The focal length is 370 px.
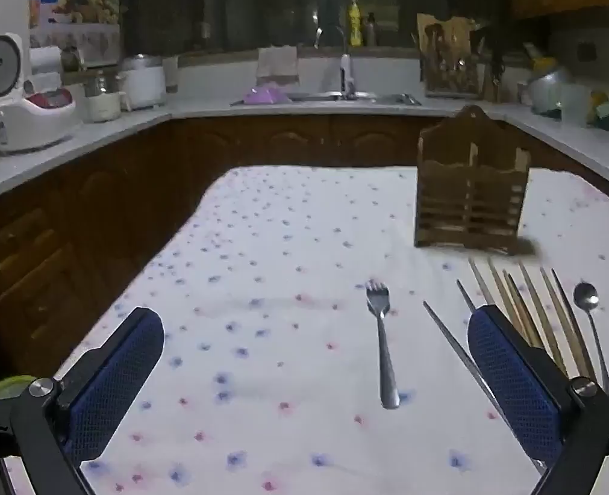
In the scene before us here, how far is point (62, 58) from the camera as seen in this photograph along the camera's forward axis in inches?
54.97

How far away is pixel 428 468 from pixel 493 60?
181.1 cm

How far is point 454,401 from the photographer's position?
25.5 cm

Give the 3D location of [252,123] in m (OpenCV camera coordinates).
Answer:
(-0.217, -0.501, 1.448)

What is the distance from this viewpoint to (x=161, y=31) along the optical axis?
1947 millimetres

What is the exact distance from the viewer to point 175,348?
321mm

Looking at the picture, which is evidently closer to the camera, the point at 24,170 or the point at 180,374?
the point at 180,374

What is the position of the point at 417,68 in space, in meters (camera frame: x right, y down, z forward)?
(0.587, -0.913, 1.701)

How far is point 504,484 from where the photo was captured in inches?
7.19

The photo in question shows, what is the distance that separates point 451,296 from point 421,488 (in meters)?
0.23

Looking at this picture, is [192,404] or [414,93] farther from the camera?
[414,93]

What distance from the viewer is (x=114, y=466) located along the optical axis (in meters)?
0.20

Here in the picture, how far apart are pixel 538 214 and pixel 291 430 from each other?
533 millimetres

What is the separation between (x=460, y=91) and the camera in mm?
1594

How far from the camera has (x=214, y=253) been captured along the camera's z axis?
0.47m

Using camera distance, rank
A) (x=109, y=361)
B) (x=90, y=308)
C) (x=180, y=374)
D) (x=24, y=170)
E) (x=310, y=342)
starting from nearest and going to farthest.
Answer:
(x=109, y=361) < (x=180, y=374) < (x=310, y=342) < (x=24, y=170) < (x=90, y=308)

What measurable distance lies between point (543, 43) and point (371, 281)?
2133 millimetres

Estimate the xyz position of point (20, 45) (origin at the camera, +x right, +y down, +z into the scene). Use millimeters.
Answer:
(-1110, -728, 954)

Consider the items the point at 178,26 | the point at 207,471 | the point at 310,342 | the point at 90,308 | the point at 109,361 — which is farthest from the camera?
the point at 178,26

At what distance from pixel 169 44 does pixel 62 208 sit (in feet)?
5.15

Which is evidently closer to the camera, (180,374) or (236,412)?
(236,412)

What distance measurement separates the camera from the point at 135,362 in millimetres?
90

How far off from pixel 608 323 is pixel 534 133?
93.3 cm
